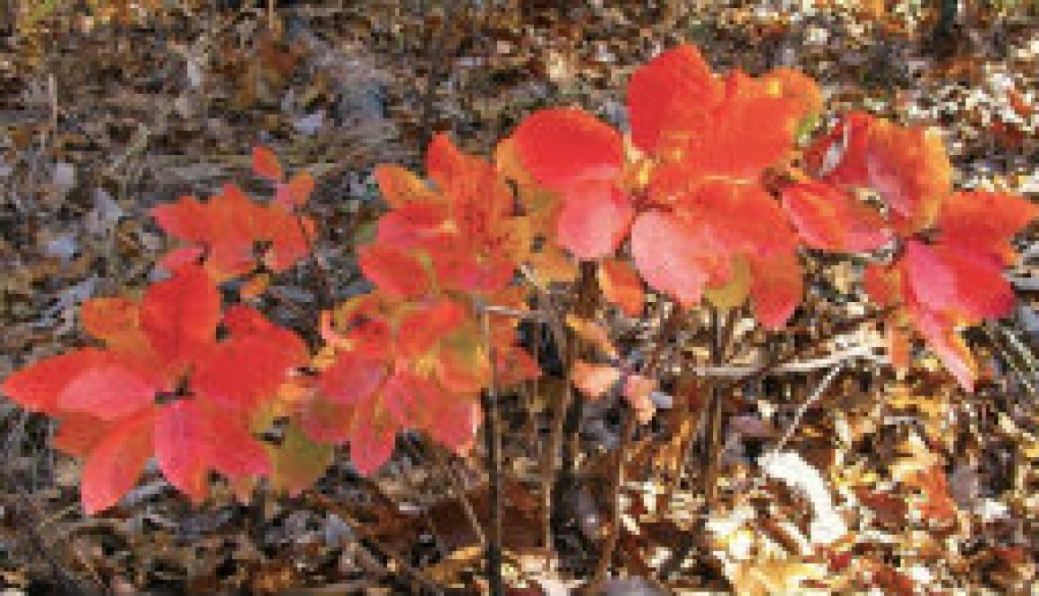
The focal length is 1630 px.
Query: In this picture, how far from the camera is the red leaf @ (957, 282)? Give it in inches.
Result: Roughly 29.4 in from the viewpoint.
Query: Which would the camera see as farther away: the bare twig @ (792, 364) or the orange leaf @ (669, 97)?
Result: The more distant is the bare twig.
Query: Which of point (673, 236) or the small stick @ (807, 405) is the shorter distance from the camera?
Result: Point (673, 236).
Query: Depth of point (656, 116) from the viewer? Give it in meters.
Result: That's 0.714 m.
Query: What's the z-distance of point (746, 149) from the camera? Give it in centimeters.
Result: About 71.5 cm from the camera.
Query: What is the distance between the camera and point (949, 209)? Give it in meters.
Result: Point (949, 209) sits about 0.759 m away.
